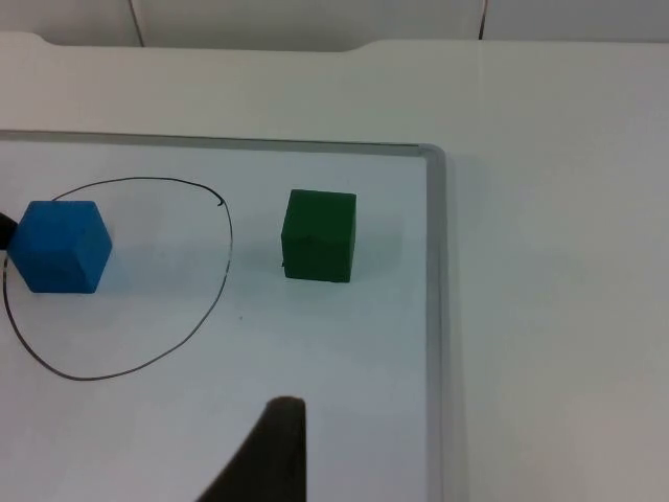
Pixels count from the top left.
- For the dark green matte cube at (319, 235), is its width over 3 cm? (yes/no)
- Yes
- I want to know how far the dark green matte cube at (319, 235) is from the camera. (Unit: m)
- I'd estimate 0.449 m.
